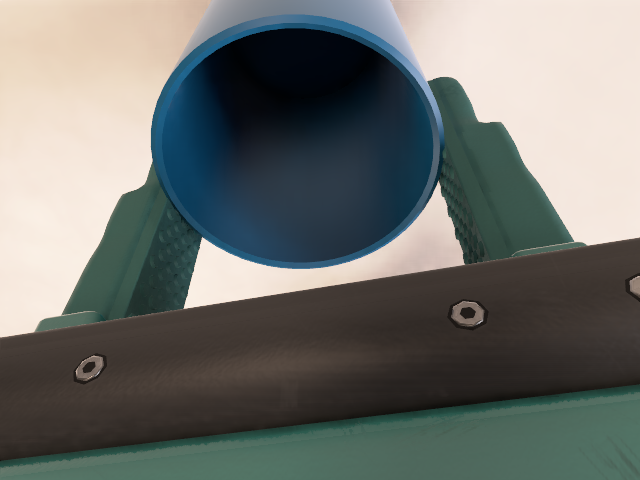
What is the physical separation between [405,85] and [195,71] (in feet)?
0.20

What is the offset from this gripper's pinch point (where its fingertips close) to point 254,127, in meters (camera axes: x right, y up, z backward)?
(-0.022, 0.010, -0.032)

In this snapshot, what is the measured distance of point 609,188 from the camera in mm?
262

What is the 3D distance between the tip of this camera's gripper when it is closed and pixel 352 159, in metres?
0.02

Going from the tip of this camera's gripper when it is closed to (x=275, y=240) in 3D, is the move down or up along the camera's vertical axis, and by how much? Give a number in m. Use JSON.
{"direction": "down", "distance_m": 0.032}

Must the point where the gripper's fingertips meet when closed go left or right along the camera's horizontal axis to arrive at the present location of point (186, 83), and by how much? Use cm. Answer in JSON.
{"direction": "left", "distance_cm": 3.3}

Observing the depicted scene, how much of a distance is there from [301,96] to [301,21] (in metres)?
0.12

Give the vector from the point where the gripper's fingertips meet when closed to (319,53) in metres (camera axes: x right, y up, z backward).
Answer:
(0.002, 0.044, -0.050)

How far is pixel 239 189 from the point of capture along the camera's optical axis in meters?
0.15

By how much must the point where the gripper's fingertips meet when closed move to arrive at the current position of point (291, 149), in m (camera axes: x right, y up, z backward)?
(-0.008, 0.001, -0.031)

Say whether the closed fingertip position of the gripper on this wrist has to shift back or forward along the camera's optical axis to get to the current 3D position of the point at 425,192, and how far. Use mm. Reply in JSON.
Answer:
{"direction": "back", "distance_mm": 29}

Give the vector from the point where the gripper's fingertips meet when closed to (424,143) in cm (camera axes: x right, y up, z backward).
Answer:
(2.9, -0.8, 2.6)

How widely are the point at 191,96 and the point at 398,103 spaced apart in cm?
6.3

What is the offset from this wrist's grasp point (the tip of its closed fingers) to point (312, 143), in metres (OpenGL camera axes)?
(0.000, 0.004, -0.034)

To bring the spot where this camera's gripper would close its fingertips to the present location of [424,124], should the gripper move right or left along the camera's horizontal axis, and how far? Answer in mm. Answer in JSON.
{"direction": "right", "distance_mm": 29}

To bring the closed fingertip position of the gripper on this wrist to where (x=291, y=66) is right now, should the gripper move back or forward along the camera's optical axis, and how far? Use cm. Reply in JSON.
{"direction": "forward", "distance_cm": 5.3}

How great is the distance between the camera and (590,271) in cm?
6.1

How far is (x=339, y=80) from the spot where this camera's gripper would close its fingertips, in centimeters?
6.8

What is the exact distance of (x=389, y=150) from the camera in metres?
0.15

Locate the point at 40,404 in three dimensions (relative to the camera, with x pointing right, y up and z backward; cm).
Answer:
(-3.6, -2.1, -6.4)
